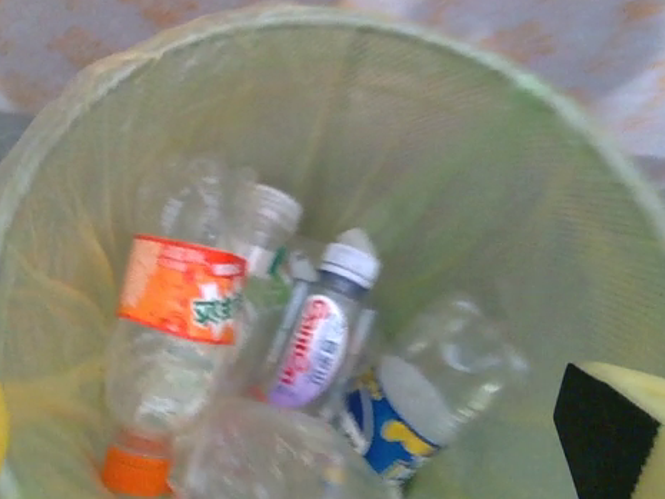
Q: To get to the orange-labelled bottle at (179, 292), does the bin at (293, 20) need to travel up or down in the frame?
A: Down
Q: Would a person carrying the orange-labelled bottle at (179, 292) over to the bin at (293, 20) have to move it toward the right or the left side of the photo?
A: Right
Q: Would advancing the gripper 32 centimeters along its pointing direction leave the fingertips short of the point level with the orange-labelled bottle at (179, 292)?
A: No
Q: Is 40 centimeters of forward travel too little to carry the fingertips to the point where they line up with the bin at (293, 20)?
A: No
